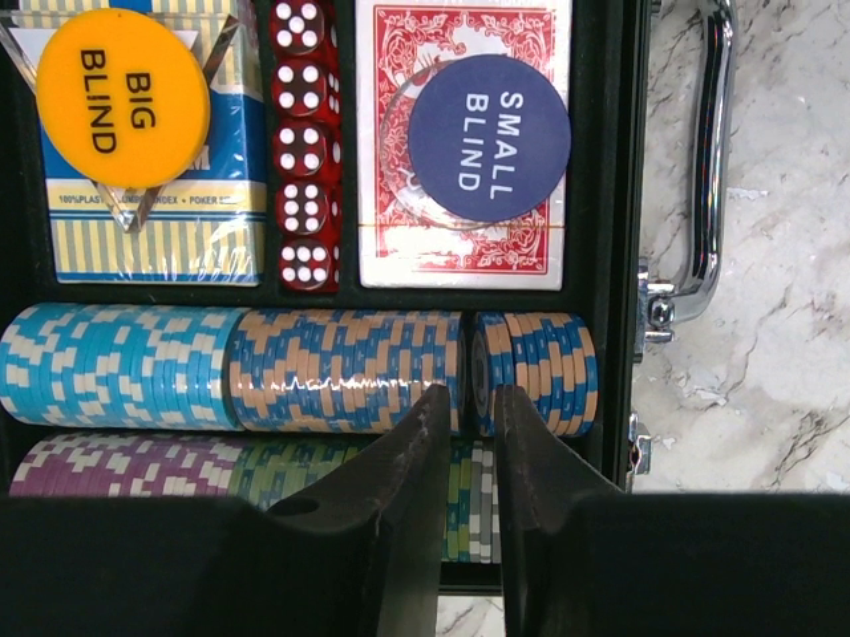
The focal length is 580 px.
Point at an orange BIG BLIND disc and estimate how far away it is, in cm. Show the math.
Pixel: (122, 97)
Opposite edges: (56, 32), (189, 165)
Size in the image = √((189 - 56)² + (165 - 32)²) = 188 px
Actual size ≈ 5.0 cm
Distance = focal length × actual size / size in the image = 580 × 5.0 / 188 = 15.4 cm
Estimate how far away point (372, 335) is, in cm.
17.2
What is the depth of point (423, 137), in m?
0.168
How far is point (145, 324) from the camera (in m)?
0.172
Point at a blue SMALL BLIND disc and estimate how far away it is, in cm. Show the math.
Pixel: (490, 137)
Opposite edges: (443, 206), (534, 69)
Size in the image = √((534 - 443)² + (206 - 69)²) = 164 px
Actual size ≈ 4.7 cm
Distance = focal length × actual size / size in the image = 580 × 4.7 / 164 = 16.6 cm
